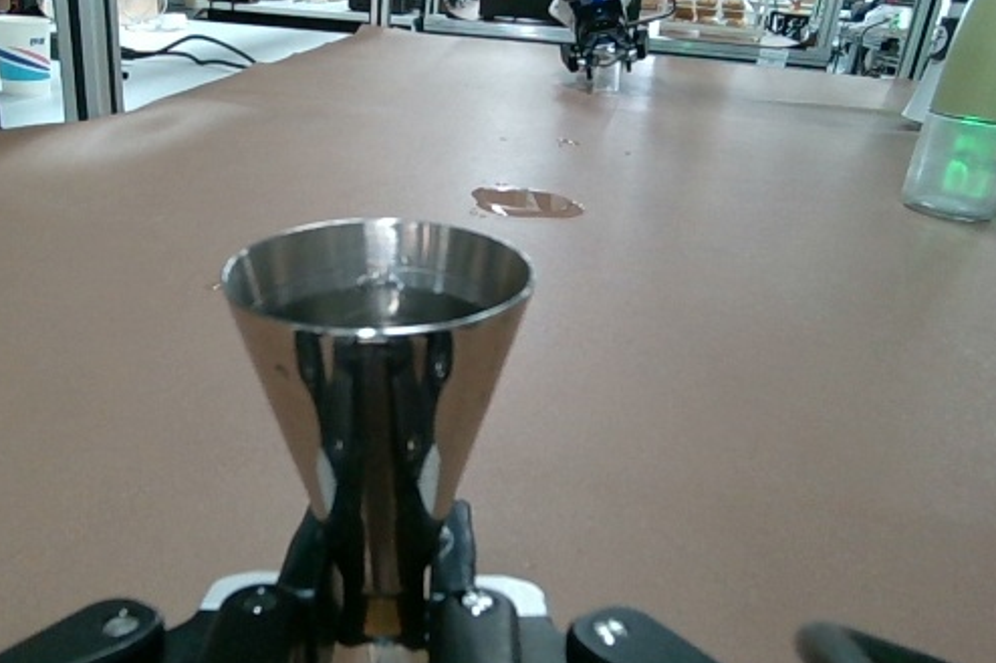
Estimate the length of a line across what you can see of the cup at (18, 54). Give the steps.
Actual size: about 8.8 cm
Endpoints: (17, 16), (21, 94)
Size in pixels = sqrt((21 - 17)^2 + (94 - 16)^2) = 78 px
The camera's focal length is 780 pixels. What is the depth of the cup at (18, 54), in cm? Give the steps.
Distance = focal length * actual size / size in pixels = 780 * 8.8 / 78 = 88.0 cm
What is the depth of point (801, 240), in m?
0.576
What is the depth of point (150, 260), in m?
0.447
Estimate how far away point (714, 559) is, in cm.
25.2
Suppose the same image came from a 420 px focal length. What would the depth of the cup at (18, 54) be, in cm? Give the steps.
Distance = focal length * actual size / size in pixels = 420 * 8.8 / 78 = 47.4 cm
